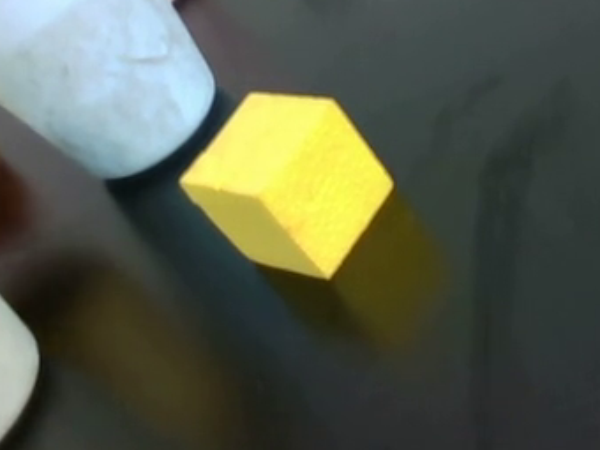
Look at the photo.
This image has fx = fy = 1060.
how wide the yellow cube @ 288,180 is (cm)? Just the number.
4.5
